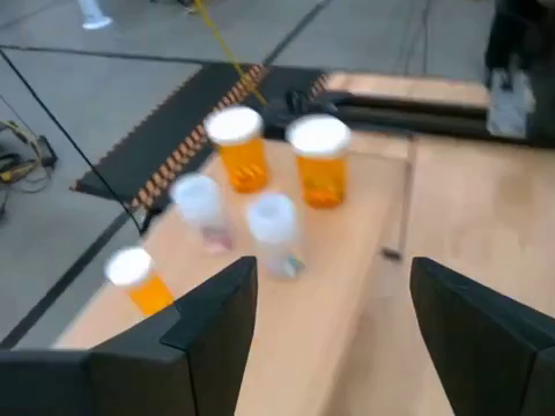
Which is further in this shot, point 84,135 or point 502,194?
point 84,135

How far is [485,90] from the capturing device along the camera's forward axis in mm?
647

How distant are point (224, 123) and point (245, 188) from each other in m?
0.063

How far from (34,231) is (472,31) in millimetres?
3033

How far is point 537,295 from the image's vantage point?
38.2 centimetres

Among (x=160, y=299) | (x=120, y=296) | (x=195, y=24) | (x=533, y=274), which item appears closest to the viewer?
(x=160, y=299)

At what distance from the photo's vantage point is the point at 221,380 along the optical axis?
75mm

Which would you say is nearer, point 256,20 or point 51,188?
point 51,188

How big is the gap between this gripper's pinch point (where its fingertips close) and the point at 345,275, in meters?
0.168

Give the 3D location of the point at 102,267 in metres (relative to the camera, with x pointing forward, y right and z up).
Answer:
(1.639, -0.747, -0.255)

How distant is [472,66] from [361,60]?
713 millimetres

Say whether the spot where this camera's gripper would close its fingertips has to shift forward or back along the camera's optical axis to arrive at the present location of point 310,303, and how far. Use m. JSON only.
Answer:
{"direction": "forward", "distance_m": 0.151}

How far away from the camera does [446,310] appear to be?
3.21 inches

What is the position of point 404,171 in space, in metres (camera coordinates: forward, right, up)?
(0.337, 0.116, 0.033)

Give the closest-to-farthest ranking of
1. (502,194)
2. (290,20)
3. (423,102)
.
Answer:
(502,194) < (423,102) < (290,20)

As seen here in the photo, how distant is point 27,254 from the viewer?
1771 millimetres

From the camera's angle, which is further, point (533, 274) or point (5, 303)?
point (5, 303)

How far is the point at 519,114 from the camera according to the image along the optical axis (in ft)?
1.816

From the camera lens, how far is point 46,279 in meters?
1.646

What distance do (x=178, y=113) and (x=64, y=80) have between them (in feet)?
4.348

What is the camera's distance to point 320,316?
0.826 feet

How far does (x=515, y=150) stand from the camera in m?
0.539

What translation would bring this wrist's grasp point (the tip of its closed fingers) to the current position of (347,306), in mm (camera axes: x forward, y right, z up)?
(145, 32, -48)

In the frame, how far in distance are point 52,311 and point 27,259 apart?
0.380 m

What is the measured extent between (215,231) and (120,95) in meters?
2.809

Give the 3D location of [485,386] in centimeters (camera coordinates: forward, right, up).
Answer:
(6.8, 4.0, -3.4)

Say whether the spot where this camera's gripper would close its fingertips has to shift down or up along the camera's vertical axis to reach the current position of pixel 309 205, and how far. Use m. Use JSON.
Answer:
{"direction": "up", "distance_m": 0.023}
